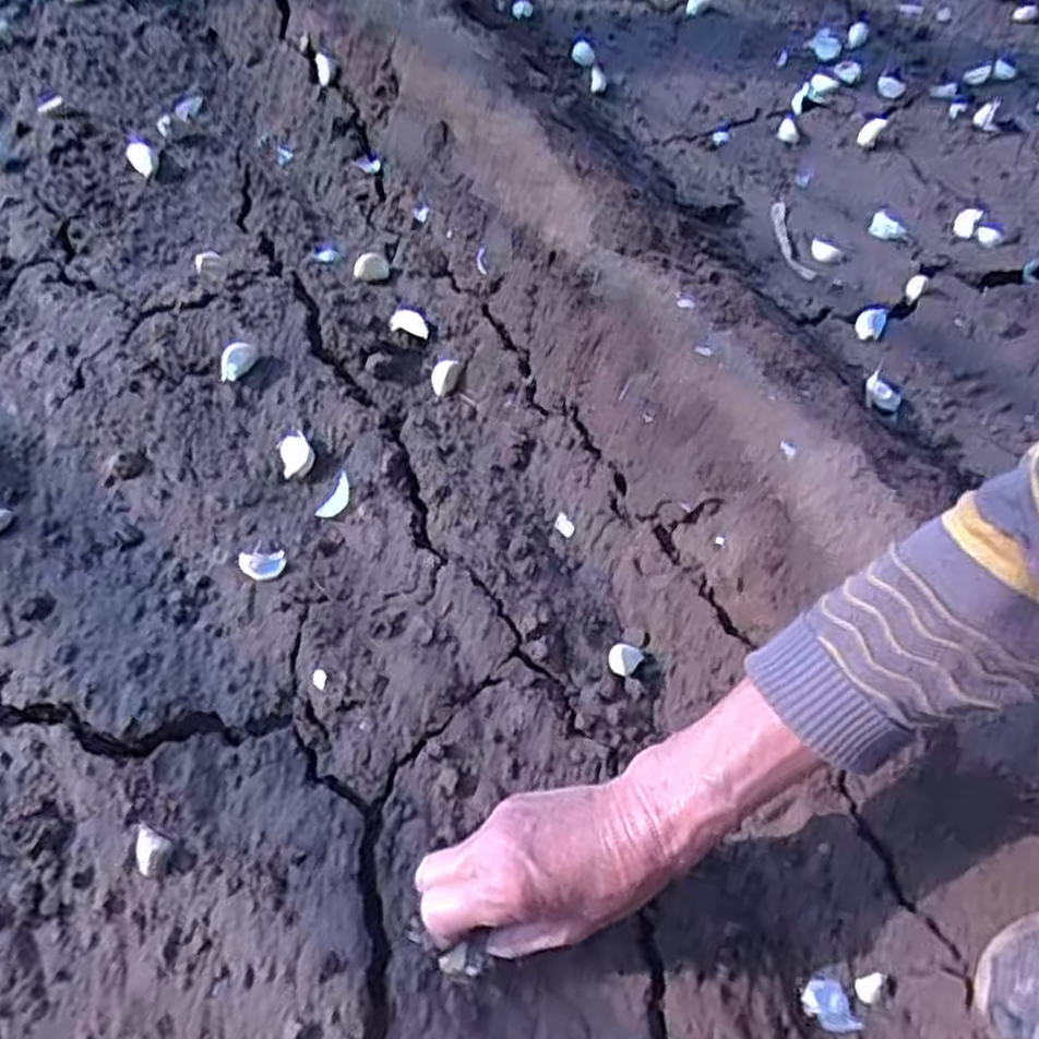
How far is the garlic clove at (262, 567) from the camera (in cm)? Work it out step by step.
Edges: (238, 566), (287, 563)
Actual size ~ 3.4 cm
Size in the image = sqrt((287 - 238)**2 + (566 - 563)**2) = 49 px
Focal length ~ 850 px
Depth = focal length * actual size / size in the image = 850 * 3.4 / 49 = 59.0 cm
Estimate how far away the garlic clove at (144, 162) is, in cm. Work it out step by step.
Edges: (143, 141), (143, 178)
Actual size ~ 3.5 cm
Size in the image = 178 - 141 = 37 px
Depth = focal length * actual size / size in the image = 850 * 3.5 / 37 = 80.4 cm
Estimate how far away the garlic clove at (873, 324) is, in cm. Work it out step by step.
Edges: (854, 323), (886, 323)
Actual size ~ 3.0 cm
Size in the image = 886 - 854 = 32 px
Depth = focal length * actual size / size in the image = 850 * 3.0 / 32 = 79.7 cm
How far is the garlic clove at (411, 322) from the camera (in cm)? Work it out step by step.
Edges: (389, 319), (429, 331)
Actual size ~ 3.5 cm
Size in the image = sqrt((429 - 389)**2 + (331 - 319)**2) = 42 px
Depth = focal length * actual size / size in the image = 850 * 3.5 / 42 = 70.8 cm
